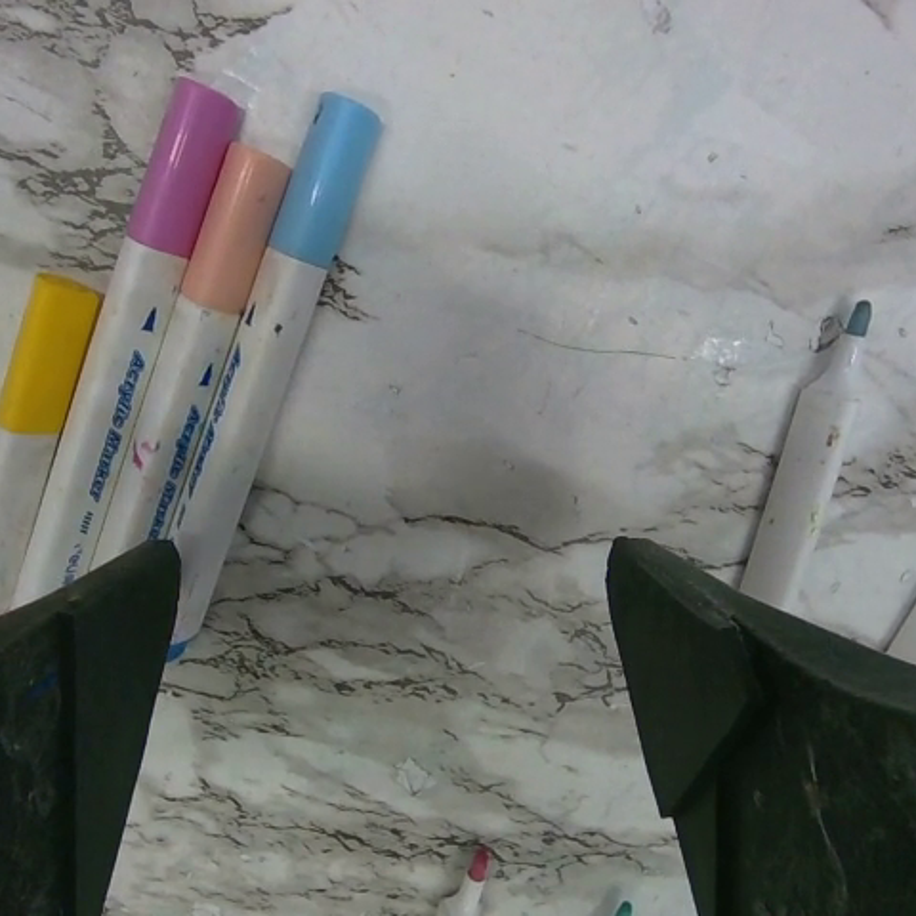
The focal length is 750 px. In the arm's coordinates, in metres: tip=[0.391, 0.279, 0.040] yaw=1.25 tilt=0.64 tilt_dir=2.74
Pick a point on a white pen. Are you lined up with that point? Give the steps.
White pen: at (802, 485)
Where the gripper would land if lowered vertically: (389, 520)
Gap right in the image: about 0.092 m
Gap up in the image: about 0.008 m
Image right, in the arm's axes = (cos(yaw), sin(yaw)) = (cos(1.25), sin(1.25)) = (0.315, 0.949)
Image up, in the arm's axes = (-sin(yaw), cos(yaw)) = (-0.949, 0.315)
Move = gap right * image right + gap up * image up = 0.092 * (0.315, 0.949) + 0.008 * (-0.949, 0.315) = (0.021, 0.090) m
Target = tip + move = (0.391, 0.279) + (0.021, 0.090) = (0.412, 0.369) m
Distance to move = sqrt(0.021^2 + 0.090^2) = 0.092 m
Lined up (within 0.02 m)? 0.092 >= 0.02, so no
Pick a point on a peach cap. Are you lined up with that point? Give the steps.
Peach cap: at (252, 182)
Where the gripper would land if lowered vertically: (389, 520)
Gap right in the image: about -0.025 m
Gap up in the image: about 0.071 m
Image right, in the arm's axes = (cos(yaw), sin(yaw)) = (cos(1.25), sin(1.25)) = (0.315, 0.949)
Image up, in the arm's axes = (-sin(yaw), cos(yaw)) = (-0.949, 0.315)
Move = gap right * image right + gap up * image up = -0.025 * (0.315, 0.949) + 0.071 * (-0.949, 0.315) = (-0.075, -0.001) m
Target = tip + move = (0.391, 0.279) + (-0.075, -0.001) = (0.316, 0.278) m
Distance to move = sqrt((-0.075)^2 + (-0.001)^2) = 0.075 m
Lined up (within 0.02 m)? 0.075 >= 0.02, so no
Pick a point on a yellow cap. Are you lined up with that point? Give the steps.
Yellow cap: at (62, 313)
Where the gripper would land if lowered vertically: (389, 520)
Gap right in the image: about -0.063 m
Gap up in the image: about 0.047 m
Image right, in the arm's axes = (cos(yaw), sin(yaw)) = (cos(1.25), sin(1.25)) = (0.315, 0.949)
Image up, in the arm's axes = (-sin(yaw), cos(yaw)) = (-0.949, 0.315)
Move = gap right * image right + gap up * image up = -0.063 * (0.315, 0.949) + 0.047 * (-0.949, 0.315) = (-0.064, -0.045) m
Target = tip + move = (0.391, 0.279) + (-0.064, -0.045) = (0.327, 0.234) m
Distance to move = sqrt((-0.064)^2 + (-0.045)^2) = 0.078 m
Lined up (within 0.02 m)? 0.078 >= 0.02, so no
